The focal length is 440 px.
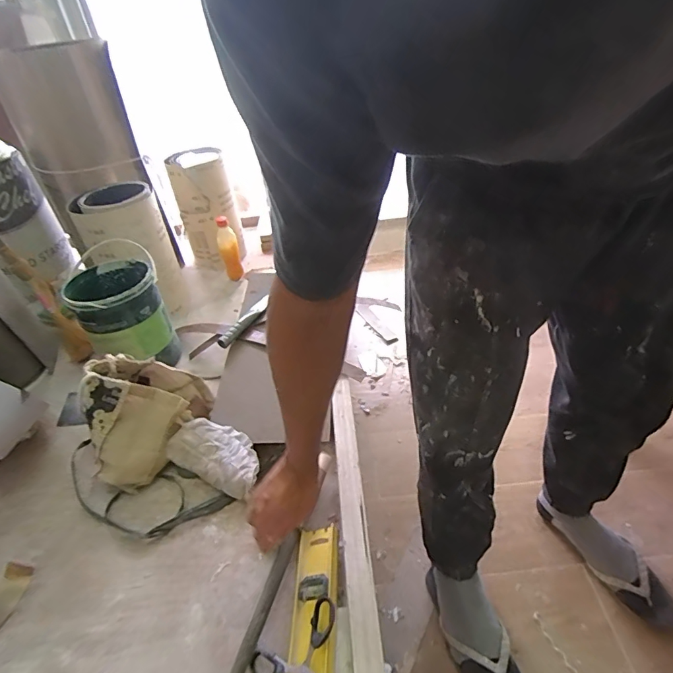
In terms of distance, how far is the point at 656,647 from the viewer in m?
0.778

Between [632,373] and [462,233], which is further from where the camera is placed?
[632,373]

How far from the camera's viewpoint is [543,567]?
89.5 centimetres

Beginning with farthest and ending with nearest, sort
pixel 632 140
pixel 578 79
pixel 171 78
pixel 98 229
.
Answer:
pixel 171 78
pixel 98 229
pixel 632 140
pixel 578 79

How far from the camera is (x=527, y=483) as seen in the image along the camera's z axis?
1.030 m

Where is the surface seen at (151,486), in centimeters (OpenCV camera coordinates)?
(-29.9, 24.3, 71.2)

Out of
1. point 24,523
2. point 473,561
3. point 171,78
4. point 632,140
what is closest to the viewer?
point 632,140

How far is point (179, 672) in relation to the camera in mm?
527

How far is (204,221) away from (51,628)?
0.918 m

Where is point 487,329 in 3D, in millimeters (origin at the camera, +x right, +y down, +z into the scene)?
(176, -8, 513)

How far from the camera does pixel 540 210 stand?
455 millimetres

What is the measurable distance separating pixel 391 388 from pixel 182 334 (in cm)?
63.3

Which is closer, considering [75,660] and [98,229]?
[75,660]

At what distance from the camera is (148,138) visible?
115.5cm

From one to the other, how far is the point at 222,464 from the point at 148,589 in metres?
0.188

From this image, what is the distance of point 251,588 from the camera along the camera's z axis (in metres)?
0.598

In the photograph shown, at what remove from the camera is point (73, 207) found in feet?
3.065

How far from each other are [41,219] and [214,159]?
47.8cm

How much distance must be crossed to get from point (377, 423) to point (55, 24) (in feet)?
5.097

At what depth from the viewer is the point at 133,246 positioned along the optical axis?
91.1cm

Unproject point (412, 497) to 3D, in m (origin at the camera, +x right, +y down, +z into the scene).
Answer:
(0.177, 0.379, 1.035)

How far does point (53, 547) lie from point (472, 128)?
770 mm

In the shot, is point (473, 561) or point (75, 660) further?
point (473, 561)
